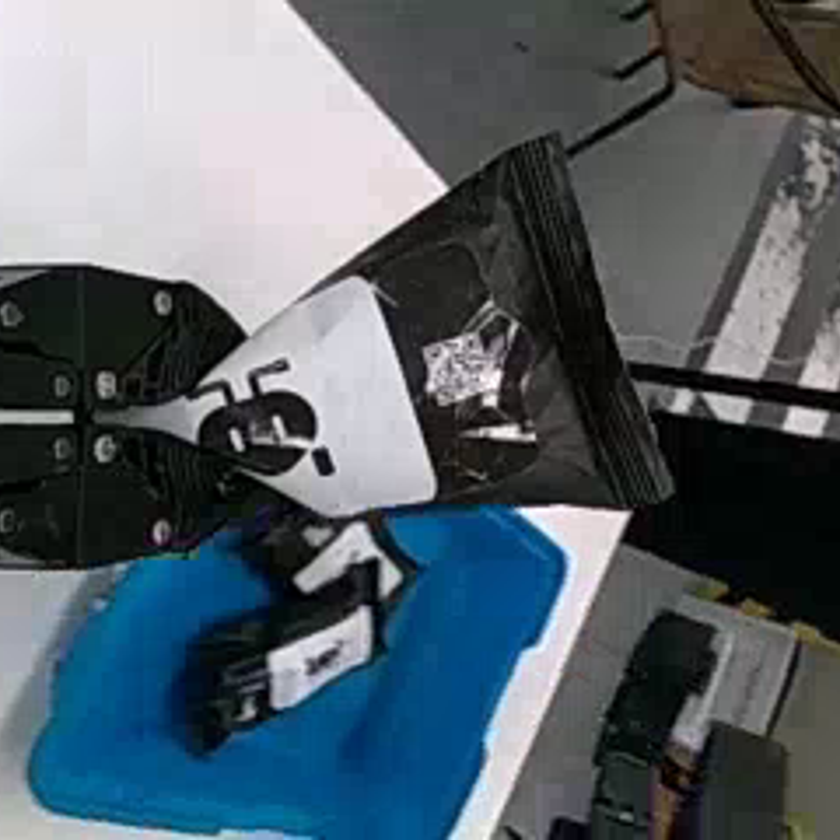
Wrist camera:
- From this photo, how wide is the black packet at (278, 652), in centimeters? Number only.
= 5.9
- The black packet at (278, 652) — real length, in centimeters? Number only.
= 12.6
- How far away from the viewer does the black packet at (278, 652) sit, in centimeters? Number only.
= 42.8
